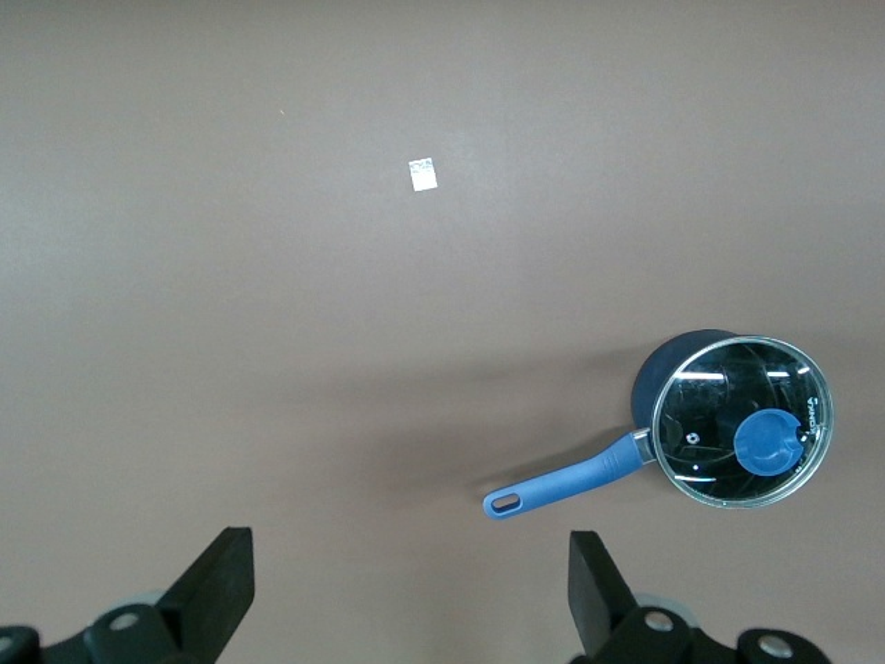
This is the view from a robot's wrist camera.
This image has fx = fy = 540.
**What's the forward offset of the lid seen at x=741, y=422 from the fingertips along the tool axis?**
around 31.9 cm

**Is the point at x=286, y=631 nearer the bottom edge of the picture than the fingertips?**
yes

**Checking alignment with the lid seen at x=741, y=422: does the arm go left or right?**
right

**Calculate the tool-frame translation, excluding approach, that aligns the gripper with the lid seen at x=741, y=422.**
27.9 cm right / 4.3 cm down

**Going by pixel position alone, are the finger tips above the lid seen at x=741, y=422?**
no

